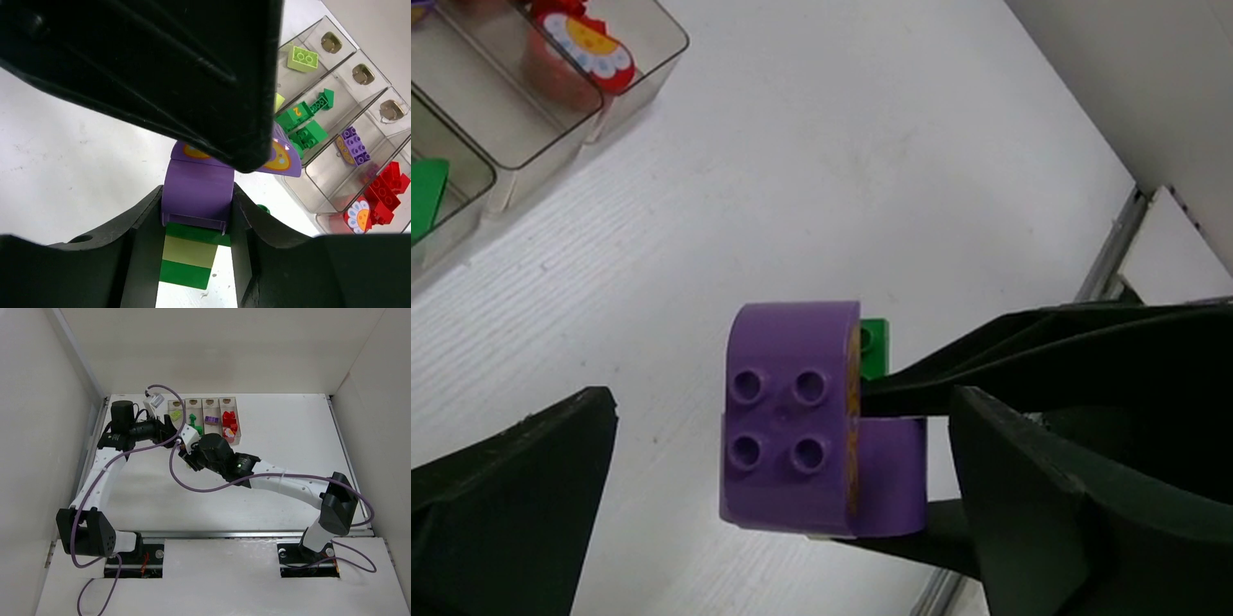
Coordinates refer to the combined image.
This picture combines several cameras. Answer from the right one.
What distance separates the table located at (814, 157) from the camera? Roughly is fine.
Approximately 517 mm.

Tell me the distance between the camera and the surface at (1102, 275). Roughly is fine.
Approximately 700 mm.

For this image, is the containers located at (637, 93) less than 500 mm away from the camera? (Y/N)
Y.

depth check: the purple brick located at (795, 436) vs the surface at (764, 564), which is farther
The surface at (764, 564).

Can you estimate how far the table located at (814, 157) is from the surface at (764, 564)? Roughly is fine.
Approximately 310 mm.

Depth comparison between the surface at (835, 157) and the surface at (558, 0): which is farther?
The surface at (835, 157).

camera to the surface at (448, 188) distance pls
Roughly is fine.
Approximately 353 mm.

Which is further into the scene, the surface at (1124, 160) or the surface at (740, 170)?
The surface at (1124, 160).

